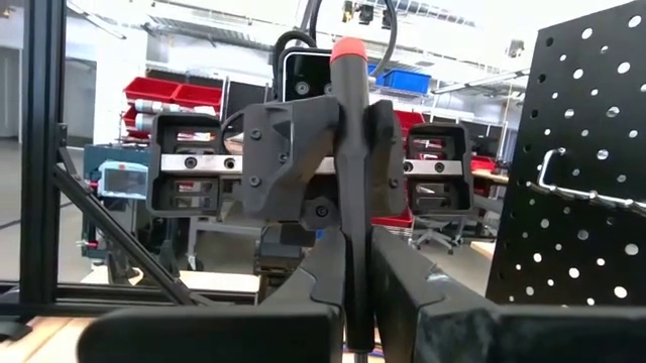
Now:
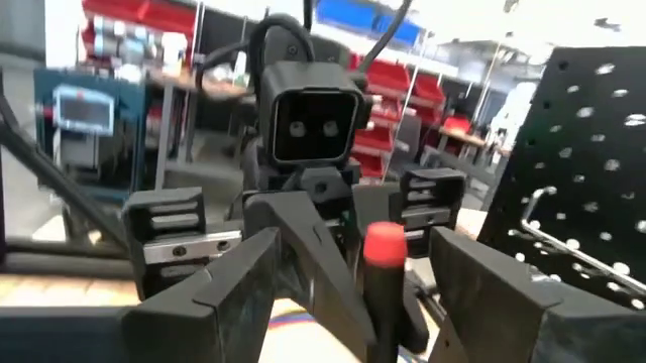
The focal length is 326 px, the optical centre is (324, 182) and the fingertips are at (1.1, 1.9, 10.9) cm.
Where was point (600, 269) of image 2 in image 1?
[620, 207]
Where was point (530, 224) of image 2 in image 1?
[548, 184]
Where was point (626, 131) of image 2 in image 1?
[620, 78]
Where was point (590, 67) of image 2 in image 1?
[572, 36]
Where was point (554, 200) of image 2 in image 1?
[566, 160]
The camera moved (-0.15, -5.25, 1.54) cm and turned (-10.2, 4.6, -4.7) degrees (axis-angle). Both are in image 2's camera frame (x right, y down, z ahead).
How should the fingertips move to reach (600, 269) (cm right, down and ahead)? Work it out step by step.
Same point in image 1: (620, 207)
Lens distortion: small
Corrected for the turn = (620, 207) rotated by (10.2, -4.6, 4.7) degrees = (574, 171)
Parallax in y = 171 - 269 = -98 px
Pixels from centre = 171 - 182 = -11 px
Depth = (focal length * move down - pixels from centre * move ahead) / parallax = (326 * (-5.25) - (-11) * 1.54) / (-98) = (-1711.5 - (-16.94)) / (-98) = -1694.56 / (-98) = 17.3 cm
Right of the camera ≈ 14.8 cm
Down from the camera ≈ 4.7 cm
Offset = (right, down, depth) - fingertips = (14.8, 4.7, 17.3) - (1.1, 1.9, 10.9) = (13.7, 2.8, 6.4) cm
Between the fingers? no
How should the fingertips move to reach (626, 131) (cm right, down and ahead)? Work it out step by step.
Same point in image 1: (620, 78)
Lens distortion: small
Corrected for the turn = (620, 78) rotated by (10.2, -4.6, 4.7) degrees = (602, 44)
Parallax in y = 44 - 131 = -87 px
Pixels from centre = 44 - 182 = -138 px
Depth = (focal length * move down - pixels from centre * move ahead) / parallax = (326 * (-5.25) - (-138) * 1.54) / (-87) = (-1711.5 - (-212.52)) / (-87) = -1498.98 / (-87) = 17.2 cm
Right of the camera ≈ 16.1 cm
Down from the camera ≈ -2.7 cm
Offset = (right, down, depth) - fingertips = (16.1, -2.7, 17.2) - (1.1, 1.9, 10.9) = (15.0, -4.6, 6.3) cm
Between the fingers? no
